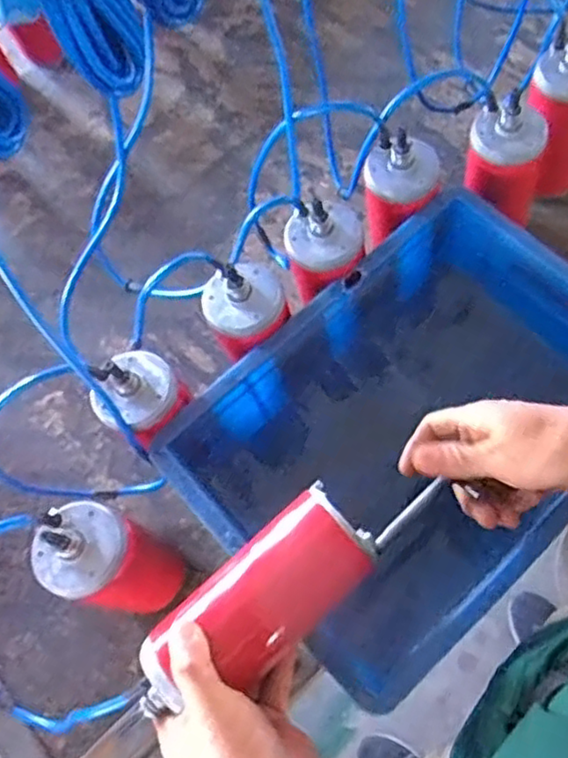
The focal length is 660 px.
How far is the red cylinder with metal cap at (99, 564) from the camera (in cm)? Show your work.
Edge pixels: (31, 542), (186, 576)
Real size ~ 14.5 cm
Size in pixels = sqrt((186 - 31)**2 + (576 - 542)**2) = 159 px
Distance = focal length * real size / size in pixels = 660 * 14.5 / 159 = 60.2 cm
